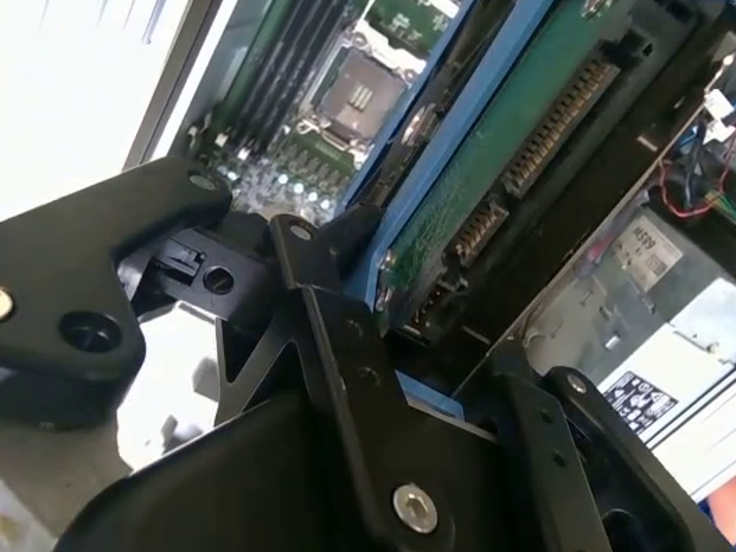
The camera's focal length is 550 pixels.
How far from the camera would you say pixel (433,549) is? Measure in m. roughly 0.062 m
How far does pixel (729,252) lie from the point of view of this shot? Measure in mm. roughly 402 mm
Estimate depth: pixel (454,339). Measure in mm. roughly 115 mm
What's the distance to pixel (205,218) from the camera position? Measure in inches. roughly 4.1 in
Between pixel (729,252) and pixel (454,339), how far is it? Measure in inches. roughly 15.1 in
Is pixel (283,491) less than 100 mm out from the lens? yep
